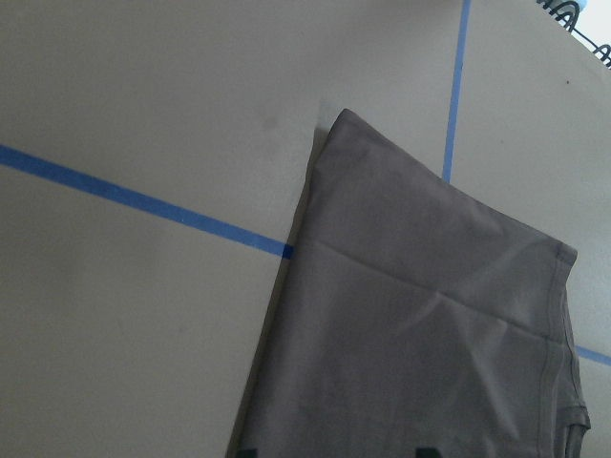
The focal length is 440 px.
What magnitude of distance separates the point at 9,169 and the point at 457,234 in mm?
338

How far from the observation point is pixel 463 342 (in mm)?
383

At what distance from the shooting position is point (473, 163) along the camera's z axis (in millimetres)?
425

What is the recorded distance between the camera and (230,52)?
1.013 feet

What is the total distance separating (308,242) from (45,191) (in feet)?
0.54

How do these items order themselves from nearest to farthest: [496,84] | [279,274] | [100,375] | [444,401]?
[100,375]
[279,274]
[444,401]
[496,84]

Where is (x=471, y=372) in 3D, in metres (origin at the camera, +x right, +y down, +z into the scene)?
(0.142, 0.121, 0.382)

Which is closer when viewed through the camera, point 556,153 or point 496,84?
point 496,84

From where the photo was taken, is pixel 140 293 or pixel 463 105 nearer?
pixel 140 293

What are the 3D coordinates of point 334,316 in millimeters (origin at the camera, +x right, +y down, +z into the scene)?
(21, 61, 319)

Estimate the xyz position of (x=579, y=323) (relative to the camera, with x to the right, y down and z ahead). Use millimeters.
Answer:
(295, 99, 477)

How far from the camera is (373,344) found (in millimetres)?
333

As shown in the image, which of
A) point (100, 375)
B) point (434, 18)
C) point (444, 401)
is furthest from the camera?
point (434, 18)

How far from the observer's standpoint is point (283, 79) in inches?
12.86

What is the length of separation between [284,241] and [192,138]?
0.297 ft

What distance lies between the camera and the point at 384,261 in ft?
1.15

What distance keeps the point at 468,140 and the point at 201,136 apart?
26.4 cm

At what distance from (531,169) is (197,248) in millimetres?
374

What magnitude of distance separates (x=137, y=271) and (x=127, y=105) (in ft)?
0.33

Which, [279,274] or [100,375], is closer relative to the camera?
[100,375]

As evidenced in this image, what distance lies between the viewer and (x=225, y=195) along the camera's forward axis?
28.9cm

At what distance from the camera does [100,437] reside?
233mm

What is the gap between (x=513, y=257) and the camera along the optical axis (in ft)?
1.43
